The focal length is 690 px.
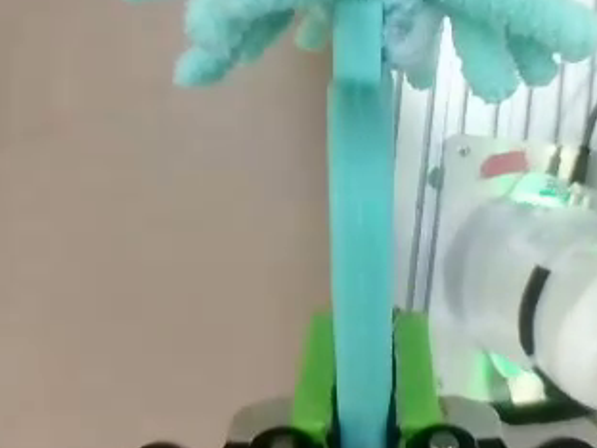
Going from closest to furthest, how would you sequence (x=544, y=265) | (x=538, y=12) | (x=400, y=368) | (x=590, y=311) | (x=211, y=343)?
(x=538, y=12)
(x=400, y=368)
(x=590, y=311)
(x=544, y=265)
(x=211, y=343)

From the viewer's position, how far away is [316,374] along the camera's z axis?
125 mm

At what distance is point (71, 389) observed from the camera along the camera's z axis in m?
0.470

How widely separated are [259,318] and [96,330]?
0.374 feet

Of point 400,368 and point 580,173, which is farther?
point 580,173

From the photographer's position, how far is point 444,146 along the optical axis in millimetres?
604

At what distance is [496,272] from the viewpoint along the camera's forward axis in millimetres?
507

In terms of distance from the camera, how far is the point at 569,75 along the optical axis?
1.958ft

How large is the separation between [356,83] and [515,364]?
0.529 metres

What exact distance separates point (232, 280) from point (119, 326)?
0.281ft

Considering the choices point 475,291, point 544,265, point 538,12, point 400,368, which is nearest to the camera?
point 538,12

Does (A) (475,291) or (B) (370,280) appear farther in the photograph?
(A) (475,291)

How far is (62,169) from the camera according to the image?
455 mm

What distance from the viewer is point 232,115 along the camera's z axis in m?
0.454

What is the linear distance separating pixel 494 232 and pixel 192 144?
0.820 ft

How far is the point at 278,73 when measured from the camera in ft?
1.483

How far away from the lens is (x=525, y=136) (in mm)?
600

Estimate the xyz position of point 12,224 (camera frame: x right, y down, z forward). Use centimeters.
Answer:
(-20.0, 0.3, 45.8)

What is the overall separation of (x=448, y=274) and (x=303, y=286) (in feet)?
0.607

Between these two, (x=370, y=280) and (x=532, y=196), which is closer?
(x=370, y=280)

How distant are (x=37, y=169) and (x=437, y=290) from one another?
13.92 inches

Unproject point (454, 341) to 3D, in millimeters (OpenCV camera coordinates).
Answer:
(138, 107, 606)

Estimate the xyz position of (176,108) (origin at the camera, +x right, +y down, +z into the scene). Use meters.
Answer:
(-0.081, -0.076, 0.453)
